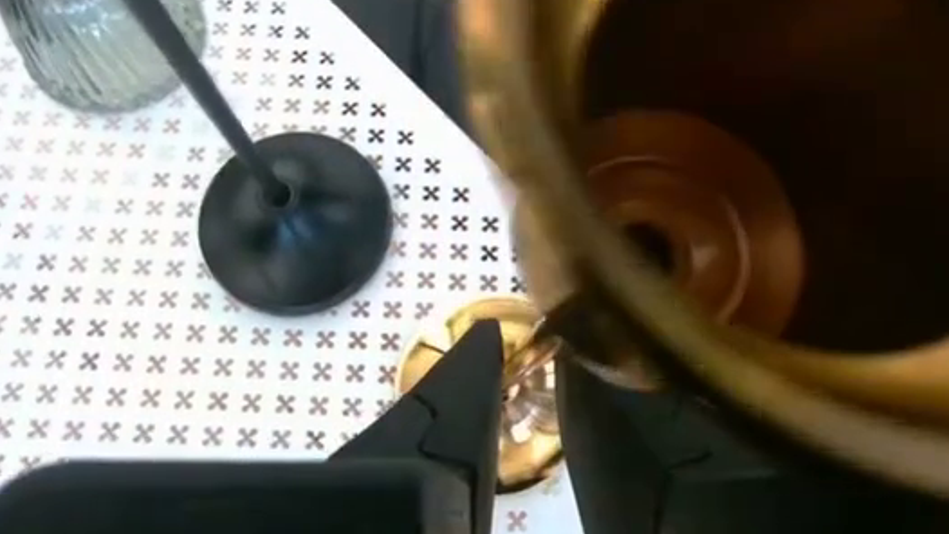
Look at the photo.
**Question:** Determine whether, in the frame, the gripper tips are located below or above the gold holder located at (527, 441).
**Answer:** above

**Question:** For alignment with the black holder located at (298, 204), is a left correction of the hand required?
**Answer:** yes

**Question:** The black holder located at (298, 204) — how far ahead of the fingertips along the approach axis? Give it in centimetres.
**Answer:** 8.9 centimetres

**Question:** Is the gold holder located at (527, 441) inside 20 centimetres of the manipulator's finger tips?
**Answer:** yes

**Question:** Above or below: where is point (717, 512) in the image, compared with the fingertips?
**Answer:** below

